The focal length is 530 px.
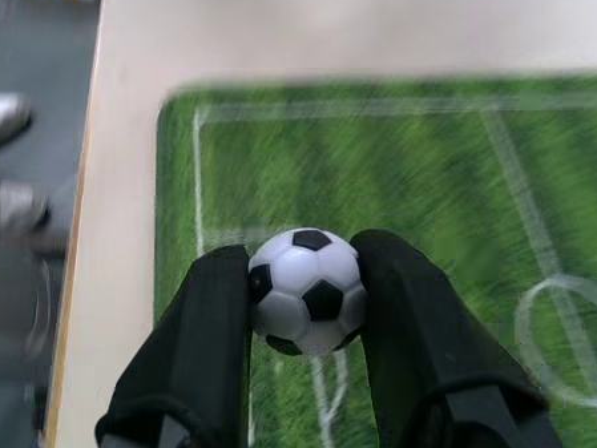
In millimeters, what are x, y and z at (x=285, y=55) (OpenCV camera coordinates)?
(-5, -66, 206)

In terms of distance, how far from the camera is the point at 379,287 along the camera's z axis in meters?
0.081

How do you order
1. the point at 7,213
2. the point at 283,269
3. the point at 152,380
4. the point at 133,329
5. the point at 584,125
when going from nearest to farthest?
the point at 152,380 → the point at 283,269 → the point at 133,329 → the point at 584,125 → the point at 7,213

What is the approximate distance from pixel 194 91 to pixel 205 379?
0.148 m

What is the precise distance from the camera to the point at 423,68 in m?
0.205

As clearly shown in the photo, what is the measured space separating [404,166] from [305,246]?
0.101 m

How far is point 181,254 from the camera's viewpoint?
15.8 centimetres

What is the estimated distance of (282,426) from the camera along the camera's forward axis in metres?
0.140

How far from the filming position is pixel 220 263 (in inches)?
3.33

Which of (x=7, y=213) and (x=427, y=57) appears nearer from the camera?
(x=427, y=57)

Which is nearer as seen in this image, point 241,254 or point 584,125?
point 241,254

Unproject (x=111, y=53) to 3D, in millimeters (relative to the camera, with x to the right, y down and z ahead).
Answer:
(-73, -66, 200)

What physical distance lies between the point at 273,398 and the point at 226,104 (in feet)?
0.338

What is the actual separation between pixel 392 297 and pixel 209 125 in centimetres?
12.6

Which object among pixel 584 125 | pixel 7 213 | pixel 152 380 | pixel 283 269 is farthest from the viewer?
pixel 7 213

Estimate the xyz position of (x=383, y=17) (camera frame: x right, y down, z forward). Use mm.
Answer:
(35, -86, 219)

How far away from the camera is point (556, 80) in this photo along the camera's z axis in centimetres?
20.4

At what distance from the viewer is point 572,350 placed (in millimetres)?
154

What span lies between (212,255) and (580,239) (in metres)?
0.133

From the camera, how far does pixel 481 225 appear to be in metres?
0.172

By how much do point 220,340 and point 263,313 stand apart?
2.1 centimetres

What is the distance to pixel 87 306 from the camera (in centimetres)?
14.9

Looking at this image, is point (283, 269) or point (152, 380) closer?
point (152, 380)
